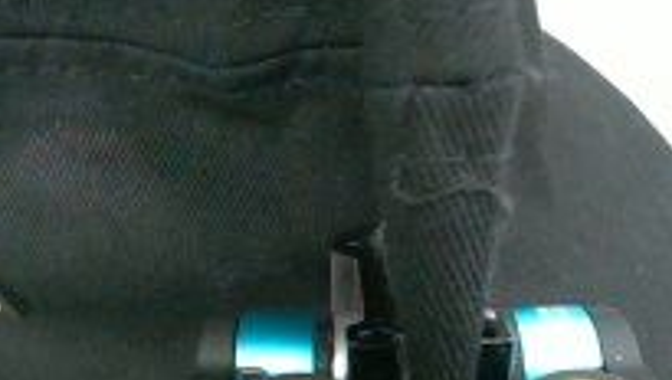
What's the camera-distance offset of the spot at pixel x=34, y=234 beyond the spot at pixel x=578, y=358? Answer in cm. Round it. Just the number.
6

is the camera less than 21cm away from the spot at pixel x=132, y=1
Yes.

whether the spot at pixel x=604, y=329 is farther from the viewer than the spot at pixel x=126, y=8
No.

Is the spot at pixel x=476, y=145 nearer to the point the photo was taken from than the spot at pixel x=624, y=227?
Yes.

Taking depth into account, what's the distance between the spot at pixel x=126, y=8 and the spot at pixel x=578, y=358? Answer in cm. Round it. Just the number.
8

